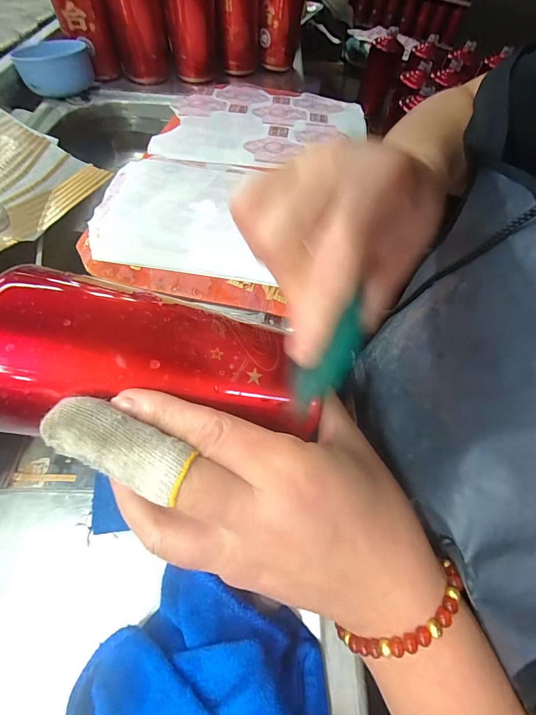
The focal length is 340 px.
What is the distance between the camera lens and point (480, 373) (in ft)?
0.585

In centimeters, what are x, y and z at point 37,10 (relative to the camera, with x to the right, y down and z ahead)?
(-38.1, -57.4, 49.3)

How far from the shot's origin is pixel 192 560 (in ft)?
0.495

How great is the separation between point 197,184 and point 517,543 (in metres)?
0.419

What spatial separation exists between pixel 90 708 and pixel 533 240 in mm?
315

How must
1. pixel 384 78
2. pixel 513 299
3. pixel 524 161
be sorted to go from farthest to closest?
pixel 384 78 → pixel 524 161 → pixel 513 299

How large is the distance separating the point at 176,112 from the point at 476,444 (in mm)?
566

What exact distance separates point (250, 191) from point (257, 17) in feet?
1.990

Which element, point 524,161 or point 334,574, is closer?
point 334,574

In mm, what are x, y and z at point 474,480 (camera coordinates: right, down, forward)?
(96, 56, 164)

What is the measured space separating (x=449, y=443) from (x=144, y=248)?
31.8 centimetres

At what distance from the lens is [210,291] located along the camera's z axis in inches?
12.57

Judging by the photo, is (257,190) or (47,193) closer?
(257,190)

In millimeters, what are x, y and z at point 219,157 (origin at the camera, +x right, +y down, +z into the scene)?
(-66, -271, 426)

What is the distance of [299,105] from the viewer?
512mm

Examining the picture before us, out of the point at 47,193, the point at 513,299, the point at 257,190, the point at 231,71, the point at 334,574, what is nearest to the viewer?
the point at 257,190

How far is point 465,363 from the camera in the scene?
18.9 cm

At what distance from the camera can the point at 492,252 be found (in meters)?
0.195

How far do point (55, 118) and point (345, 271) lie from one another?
562mm

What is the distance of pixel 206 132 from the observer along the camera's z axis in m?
0.451

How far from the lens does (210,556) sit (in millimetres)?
151

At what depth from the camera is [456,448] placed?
17.4 centimetres

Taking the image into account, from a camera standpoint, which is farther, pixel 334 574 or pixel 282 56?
pixel 282 56
